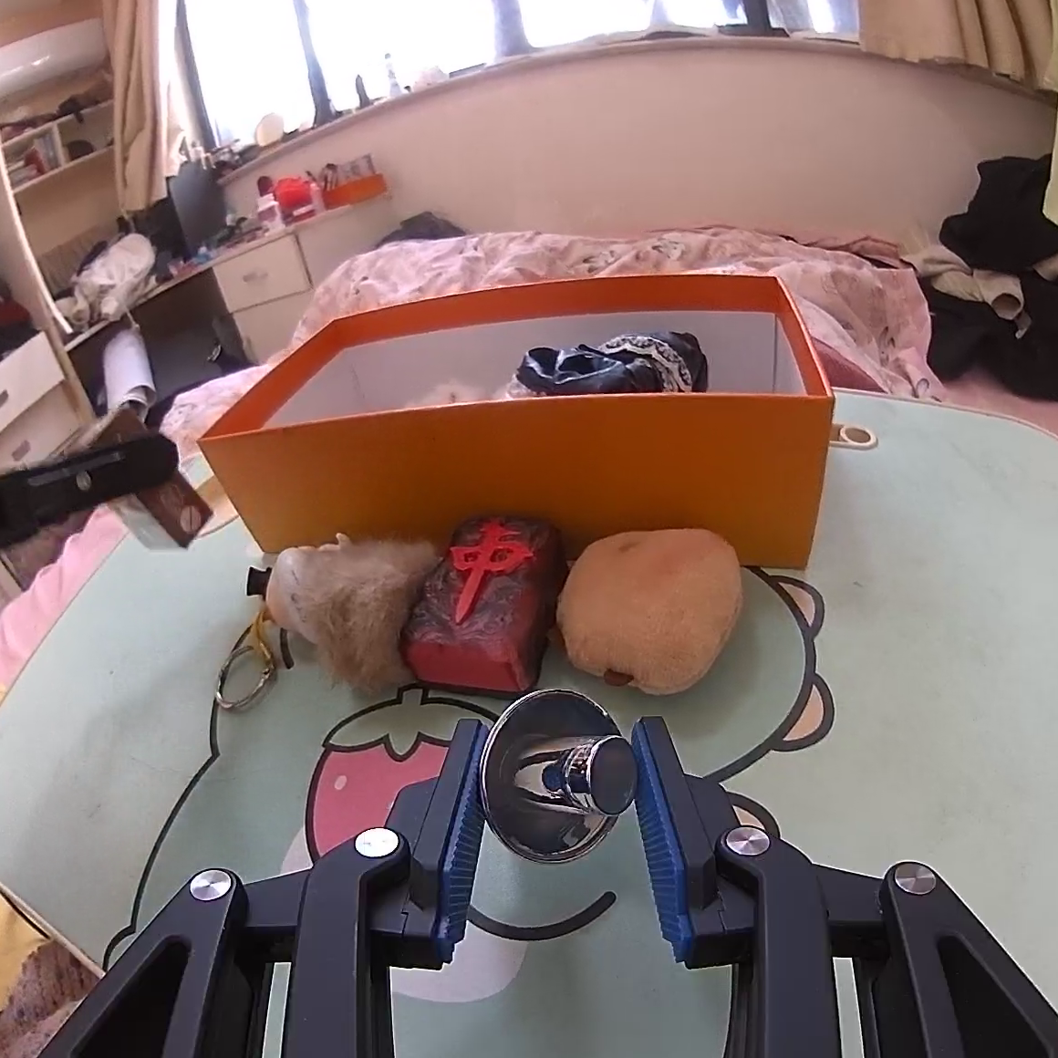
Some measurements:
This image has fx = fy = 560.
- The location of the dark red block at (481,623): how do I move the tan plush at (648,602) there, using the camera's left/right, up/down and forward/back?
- 0.045 m to the left, 0.006 m down and 0.008 m forward
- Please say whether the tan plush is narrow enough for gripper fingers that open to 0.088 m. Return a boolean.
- true
